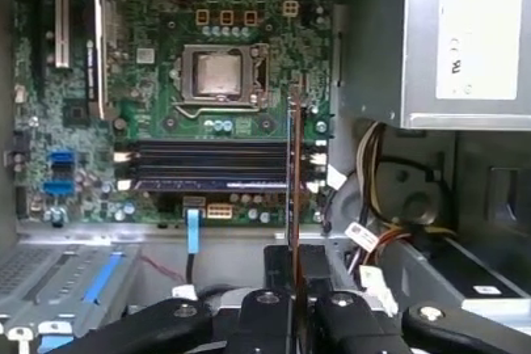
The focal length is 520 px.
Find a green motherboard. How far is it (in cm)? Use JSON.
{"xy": [171, 42], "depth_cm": 40.1}
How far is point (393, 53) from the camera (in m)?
0.280
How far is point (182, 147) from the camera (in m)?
0.402
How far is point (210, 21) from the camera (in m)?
0.399
